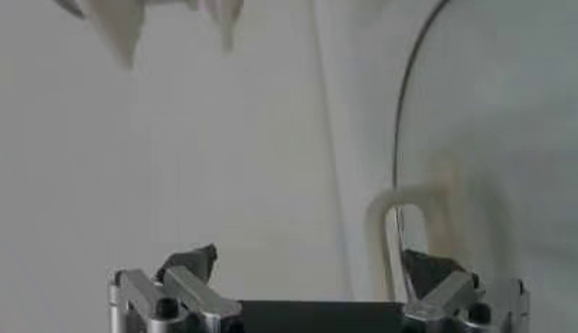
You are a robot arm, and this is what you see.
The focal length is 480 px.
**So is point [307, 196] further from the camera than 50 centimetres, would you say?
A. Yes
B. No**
A

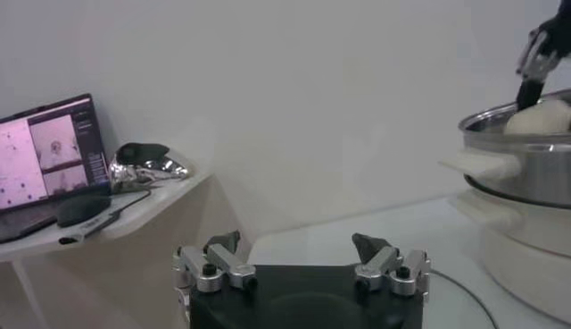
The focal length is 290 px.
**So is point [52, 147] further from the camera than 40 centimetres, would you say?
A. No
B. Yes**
B

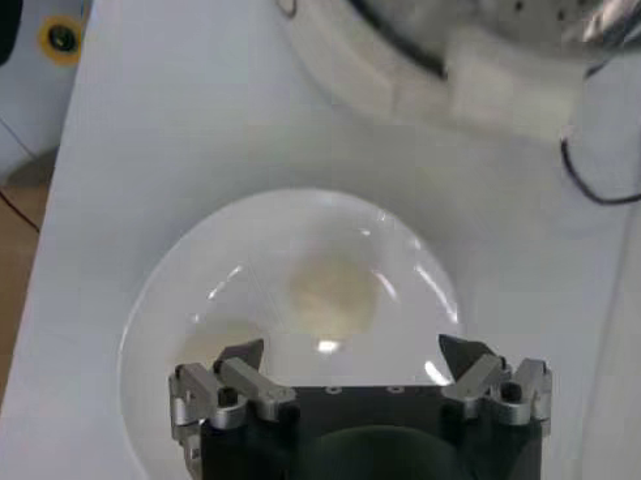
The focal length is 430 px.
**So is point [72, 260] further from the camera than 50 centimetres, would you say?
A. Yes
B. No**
B

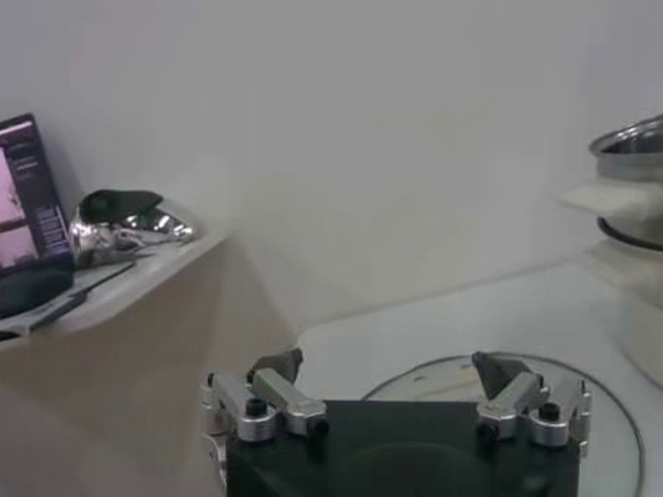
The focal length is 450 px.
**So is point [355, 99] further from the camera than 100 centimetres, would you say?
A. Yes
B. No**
B

